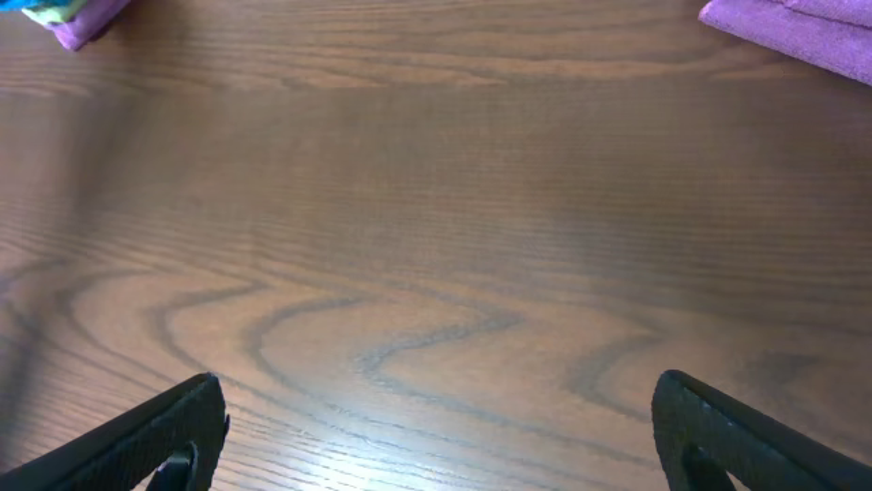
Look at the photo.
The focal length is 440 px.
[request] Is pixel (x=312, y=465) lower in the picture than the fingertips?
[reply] yes
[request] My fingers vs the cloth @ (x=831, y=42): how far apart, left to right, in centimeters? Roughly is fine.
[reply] 24 cm to the right
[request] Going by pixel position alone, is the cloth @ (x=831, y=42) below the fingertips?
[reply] no
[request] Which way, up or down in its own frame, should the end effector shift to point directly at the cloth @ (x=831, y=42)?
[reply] up
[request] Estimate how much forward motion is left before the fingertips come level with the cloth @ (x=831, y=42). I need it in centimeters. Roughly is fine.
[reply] 22 cm
